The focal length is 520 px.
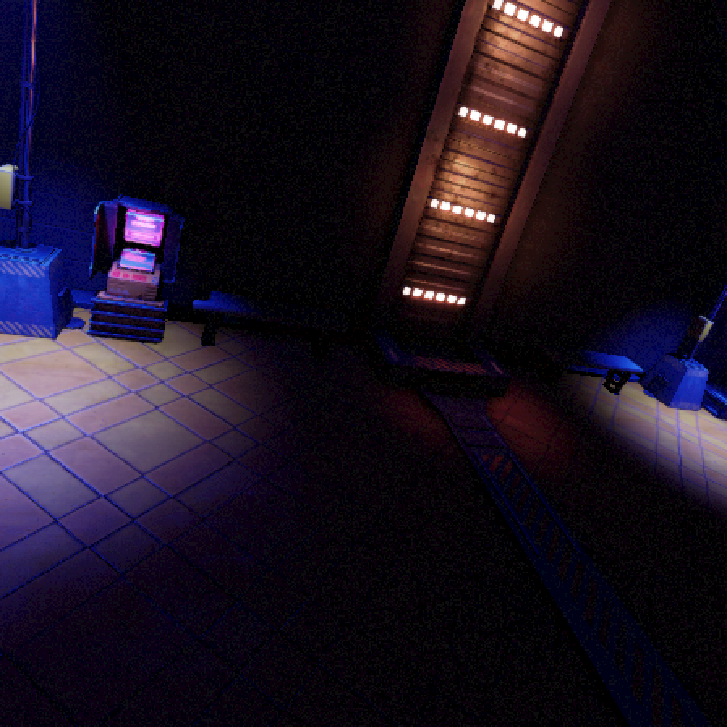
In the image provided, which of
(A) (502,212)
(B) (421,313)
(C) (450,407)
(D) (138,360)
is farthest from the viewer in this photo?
(B) (421,313)

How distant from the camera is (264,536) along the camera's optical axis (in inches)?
218

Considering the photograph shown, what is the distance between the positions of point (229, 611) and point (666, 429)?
30.6ft

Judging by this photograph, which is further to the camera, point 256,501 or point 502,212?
point 502,212

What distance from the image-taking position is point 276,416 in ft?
24.2

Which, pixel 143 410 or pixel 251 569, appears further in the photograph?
pixel 143 410

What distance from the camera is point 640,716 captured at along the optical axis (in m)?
4.64

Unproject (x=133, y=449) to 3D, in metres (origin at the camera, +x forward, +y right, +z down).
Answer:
(6.18, -2.52, 0.92)

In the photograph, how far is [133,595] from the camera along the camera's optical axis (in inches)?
185

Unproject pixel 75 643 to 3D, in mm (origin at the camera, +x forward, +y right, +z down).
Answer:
(4274, -2093, 2043)

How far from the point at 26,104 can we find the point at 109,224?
1.67 m

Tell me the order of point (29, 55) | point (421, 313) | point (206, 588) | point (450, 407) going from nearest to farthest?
point (206, 588) → point (29, 55) → point (450, 407) → point (421, 313)

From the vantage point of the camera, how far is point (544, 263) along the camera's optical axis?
10593mm

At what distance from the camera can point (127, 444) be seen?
623 cm

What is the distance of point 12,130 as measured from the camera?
25.0 feet

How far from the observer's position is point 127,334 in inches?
318

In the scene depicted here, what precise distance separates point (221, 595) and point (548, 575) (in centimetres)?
348

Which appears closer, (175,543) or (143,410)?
(175,543)

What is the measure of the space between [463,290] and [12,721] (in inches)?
340

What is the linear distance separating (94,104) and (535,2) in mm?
7039

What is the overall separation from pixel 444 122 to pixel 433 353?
427 centimetres

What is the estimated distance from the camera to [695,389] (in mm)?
11495

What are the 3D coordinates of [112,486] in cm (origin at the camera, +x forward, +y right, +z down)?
(565, -249, 121)
